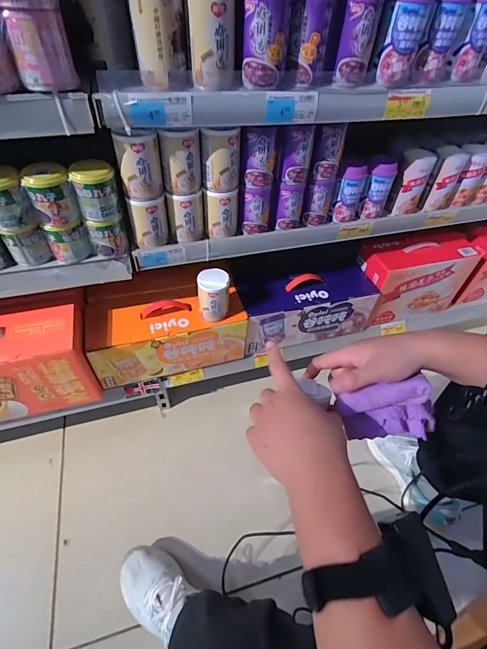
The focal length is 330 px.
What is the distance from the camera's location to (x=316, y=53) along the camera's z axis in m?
0.449

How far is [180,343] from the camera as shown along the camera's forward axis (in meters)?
0.714

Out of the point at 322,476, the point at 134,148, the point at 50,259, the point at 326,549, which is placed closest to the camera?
the point at 326,549

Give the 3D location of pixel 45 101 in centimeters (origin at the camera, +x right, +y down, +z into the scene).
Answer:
(-24.4, -27.4, 41.0)

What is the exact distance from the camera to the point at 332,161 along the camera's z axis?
0.583 meters

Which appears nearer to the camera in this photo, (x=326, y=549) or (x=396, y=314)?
(x=326, y=549)

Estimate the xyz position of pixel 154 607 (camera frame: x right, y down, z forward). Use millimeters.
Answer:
(-154, 488, 575)

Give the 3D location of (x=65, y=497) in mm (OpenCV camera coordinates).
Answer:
(-385, 375, 721)

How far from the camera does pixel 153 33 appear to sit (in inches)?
15.96

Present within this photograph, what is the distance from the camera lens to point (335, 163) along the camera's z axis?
23.24 inches

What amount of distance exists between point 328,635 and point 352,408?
215 millimetres

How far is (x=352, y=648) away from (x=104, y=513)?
665 mm

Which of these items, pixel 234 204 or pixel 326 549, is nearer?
pixel 326 549

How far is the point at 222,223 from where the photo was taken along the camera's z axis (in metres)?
0.611

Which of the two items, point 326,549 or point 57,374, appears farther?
point 57,374

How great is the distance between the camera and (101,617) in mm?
639

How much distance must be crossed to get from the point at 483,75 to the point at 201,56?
1.467 feet

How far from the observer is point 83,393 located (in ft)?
2.324

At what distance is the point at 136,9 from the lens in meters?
0.393

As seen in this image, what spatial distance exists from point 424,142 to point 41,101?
689mm

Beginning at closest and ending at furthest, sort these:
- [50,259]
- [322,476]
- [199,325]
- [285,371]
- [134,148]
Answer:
[322,476] → [285,371] → [134,148] → [50,259] → [199,325]

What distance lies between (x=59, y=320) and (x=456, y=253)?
895 millimetres

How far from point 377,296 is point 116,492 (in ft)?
2.463
